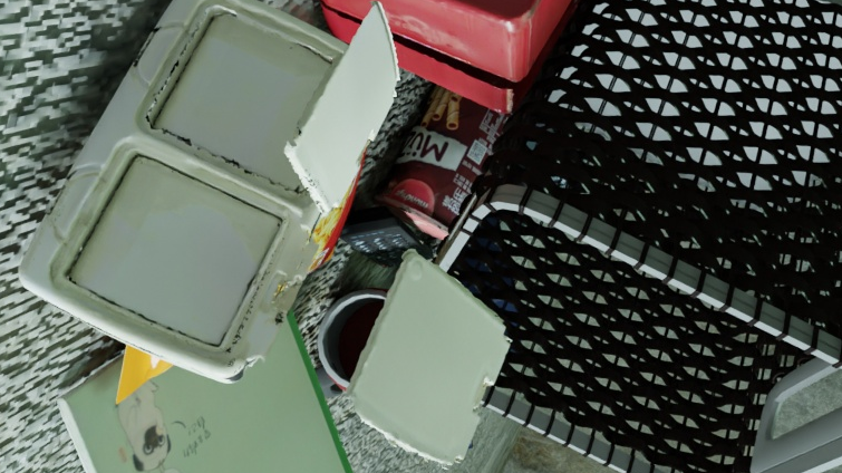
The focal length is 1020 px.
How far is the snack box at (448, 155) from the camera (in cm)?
78.8
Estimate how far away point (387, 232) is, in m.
0.79
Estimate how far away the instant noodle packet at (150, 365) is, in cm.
55.7
